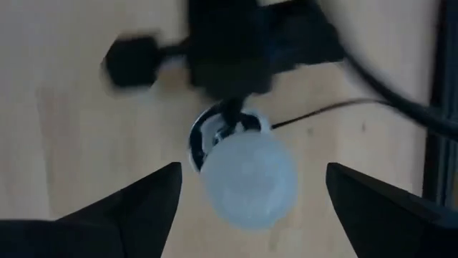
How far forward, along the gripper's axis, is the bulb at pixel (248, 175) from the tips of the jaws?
2.0 cm

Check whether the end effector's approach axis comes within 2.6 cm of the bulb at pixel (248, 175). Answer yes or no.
yes

